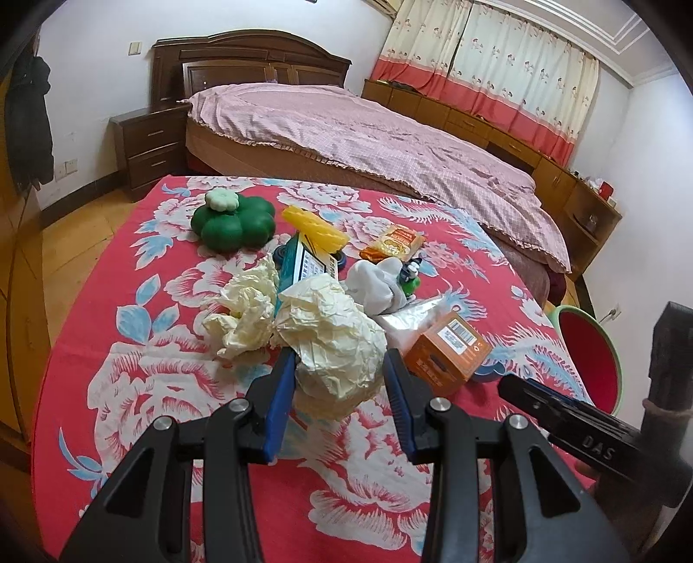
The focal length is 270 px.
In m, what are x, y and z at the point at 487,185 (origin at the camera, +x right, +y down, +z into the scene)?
(0.576, -0.405, 0.896)

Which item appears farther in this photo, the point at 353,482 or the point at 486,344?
the point at 486,344

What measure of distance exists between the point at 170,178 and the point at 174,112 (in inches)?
47.67

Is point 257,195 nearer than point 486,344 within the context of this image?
No

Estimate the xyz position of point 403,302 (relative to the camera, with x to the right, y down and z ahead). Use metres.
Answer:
(0.049, 0.013, 0.214)

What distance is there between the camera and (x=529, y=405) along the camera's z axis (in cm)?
12.8

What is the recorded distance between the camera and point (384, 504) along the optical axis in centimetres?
12.3

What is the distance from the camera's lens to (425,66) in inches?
89.46

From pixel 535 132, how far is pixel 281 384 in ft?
11.476

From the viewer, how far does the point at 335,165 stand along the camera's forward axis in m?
0.808

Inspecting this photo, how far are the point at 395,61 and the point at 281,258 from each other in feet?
11.708

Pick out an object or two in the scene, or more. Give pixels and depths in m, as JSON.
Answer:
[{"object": "yellow corn toy", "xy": [313, 228], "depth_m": 0.214}, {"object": "nightstand", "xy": [149, 147], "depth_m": 1.016}, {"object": "crumpled cream paper ball", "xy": [331, 338], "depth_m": 0.113}, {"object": "green clover-shaped toy", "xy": [234, 221], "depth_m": 0.241}, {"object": "bed", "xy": [368, 143], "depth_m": 0.856}, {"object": "red floral tablecloth", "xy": [173, 389], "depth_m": 0.144}]

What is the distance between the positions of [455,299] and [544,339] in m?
0.141

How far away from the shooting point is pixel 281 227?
0.294 metres

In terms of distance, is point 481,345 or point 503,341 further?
point 503,341

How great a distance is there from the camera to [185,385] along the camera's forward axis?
0.149m

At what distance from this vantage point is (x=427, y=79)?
2.337 meters

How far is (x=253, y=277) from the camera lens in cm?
18.0
